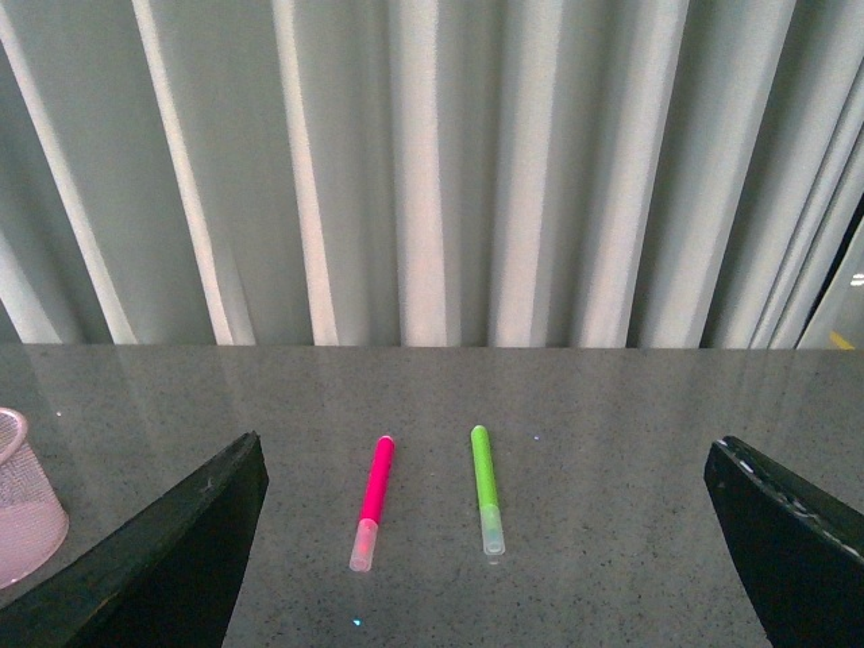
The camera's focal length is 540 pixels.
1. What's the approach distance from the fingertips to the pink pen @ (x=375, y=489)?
24.2 centimeters along the approach axis.
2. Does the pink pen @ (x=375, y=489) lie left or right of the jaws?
Left!
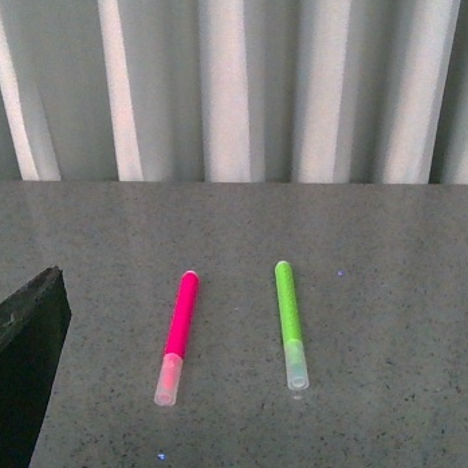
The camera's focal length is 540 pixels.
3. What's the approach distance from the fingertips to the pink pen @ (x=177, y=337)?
22.8 centimeters along the approach axis.
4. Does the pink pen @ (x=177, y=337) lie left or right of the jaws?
Left!
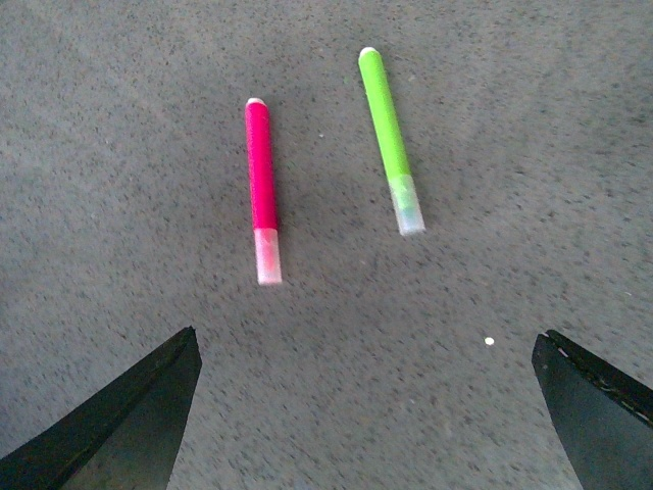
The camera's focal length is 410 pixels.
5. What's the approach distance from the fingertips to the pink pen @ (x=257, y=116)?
21.9 centimeters along the approach axis.
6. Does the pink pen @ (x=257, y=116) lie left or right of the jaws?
Left!
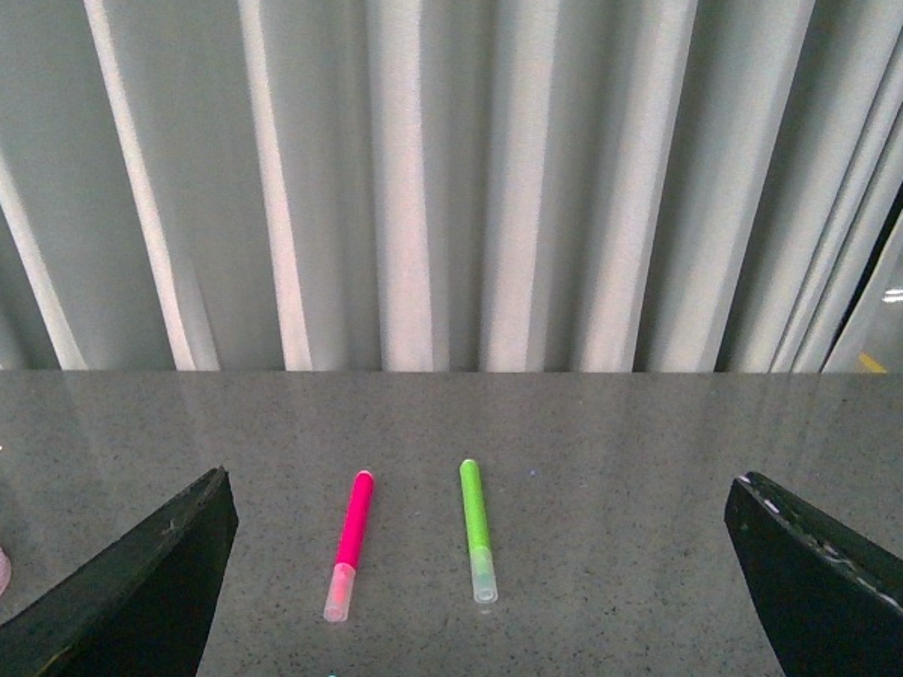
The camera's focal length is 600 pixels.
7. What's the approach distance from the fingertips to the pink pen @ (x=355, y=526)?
24.7 centimeters along the approach axis.
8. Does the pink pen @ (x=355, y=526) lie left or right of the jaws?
Left!
